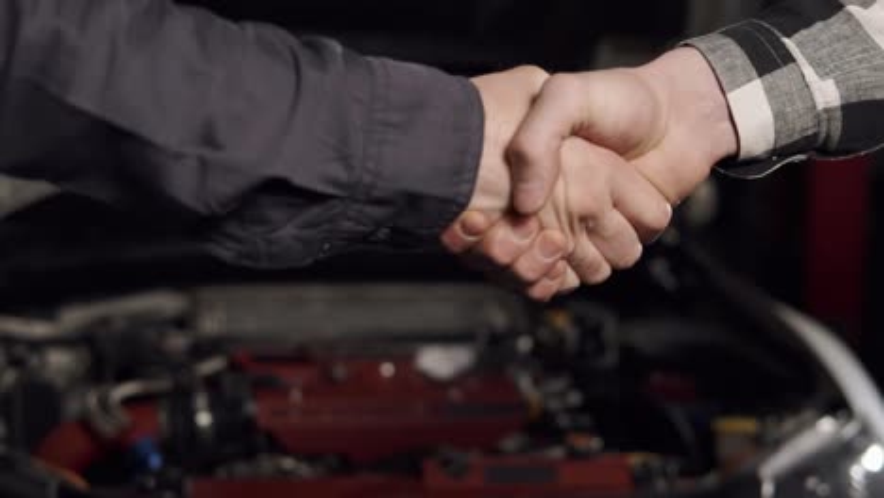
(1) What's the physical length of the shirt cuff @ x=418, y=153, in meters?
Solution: Approximately 0.120 m
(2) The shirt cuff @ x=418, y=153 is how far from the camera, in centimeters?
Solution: Approximately 161.9 cm
